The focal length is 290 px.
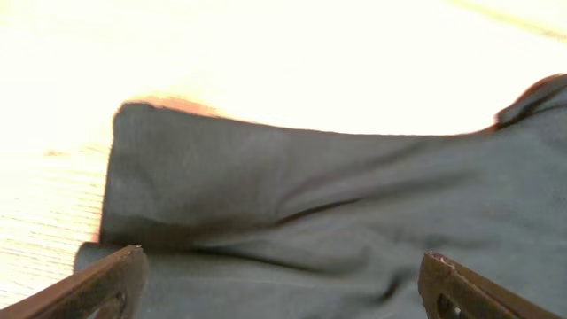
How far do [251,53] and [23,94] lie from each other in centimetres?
21.0

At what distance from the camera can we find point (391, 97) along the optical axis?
29.7 cm

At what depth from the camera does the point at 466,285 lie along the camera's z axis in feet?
0.236

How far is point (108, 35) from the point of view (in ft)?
0.877

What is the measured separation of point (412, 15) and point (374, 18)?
43 millimetres

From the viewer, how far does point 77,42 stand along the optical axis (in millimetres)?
264

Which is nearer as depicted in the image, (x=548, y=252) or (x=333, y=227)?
(x=333, y=227)

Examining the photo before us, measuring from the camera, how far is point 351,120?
0.956ft

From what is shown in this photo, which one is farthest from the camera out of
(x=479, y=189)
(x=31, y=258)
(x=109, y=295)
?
(x=479, y=189)

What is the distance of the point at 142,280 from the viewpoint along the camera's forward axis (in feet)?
0.308

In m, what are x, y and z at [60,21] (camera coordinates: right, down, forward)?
(-0.207, -0.128, 0.263)

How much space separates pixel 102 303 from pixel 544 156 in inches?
16.35

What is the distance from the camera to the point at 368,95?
29.4 centimetres

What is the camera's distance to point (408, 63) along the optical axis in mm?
300

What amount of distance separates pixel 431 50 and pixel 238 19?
7.98 inches

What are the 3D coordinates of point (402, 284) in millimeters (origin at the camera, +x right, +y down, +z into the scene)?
(122, 128, 294)

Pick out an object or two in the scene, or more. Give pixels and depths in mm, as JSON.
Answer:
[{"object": "black fabric", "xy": [337, 204], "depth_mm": 289}]
